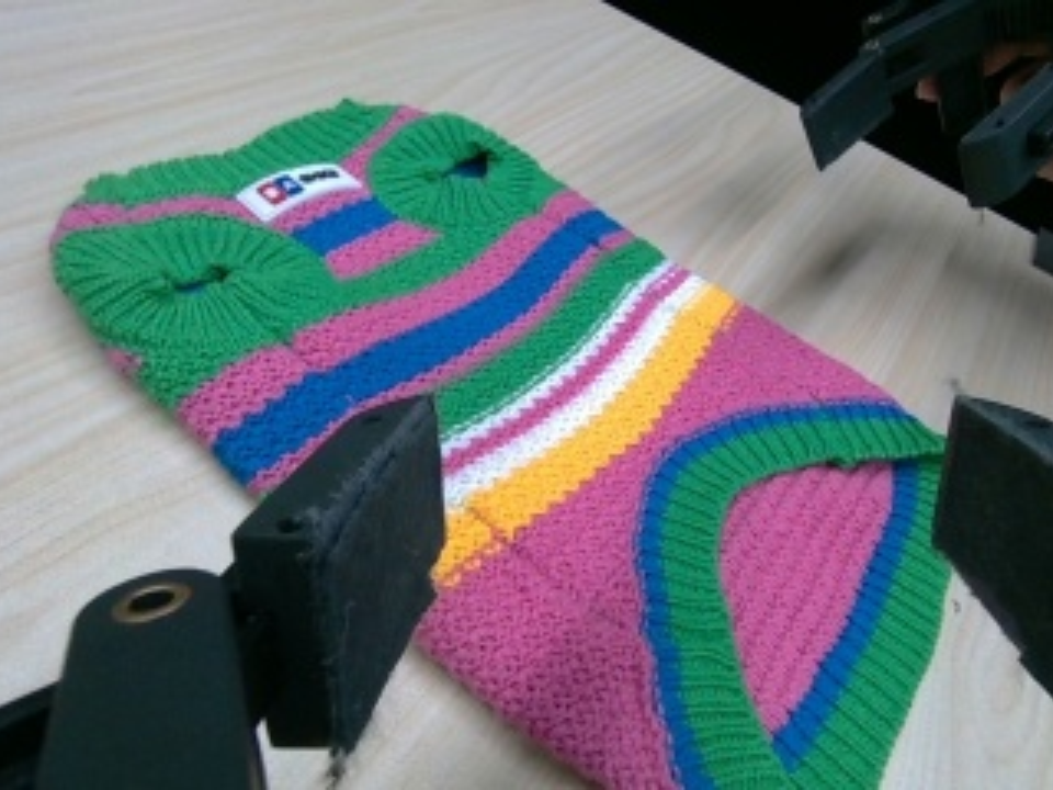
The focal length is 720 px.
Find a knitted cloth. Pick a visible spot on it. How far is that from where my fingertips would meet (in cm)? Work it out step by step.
Where the fingertips would meet: pixel (689, 442), depth ≈ 11.4 cm
Knitted cloth: pixel (682, 613), depth ≈ 16.9 cm
Forward = object depth - fingertip depth = 16.9 - 11.4 = 5.5 cm
Right of the fingertips ≈ 0.3 cm
Down from the fingertips ≈ 4.4 cm
Distance = √(forward² + right² + down²) = √(5.5² + 0.3² + 4.4²) = 7.0 cm
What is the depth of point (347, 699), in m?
0.07
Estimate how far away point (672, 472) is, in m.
0.20
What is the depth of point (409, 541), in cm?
8.7
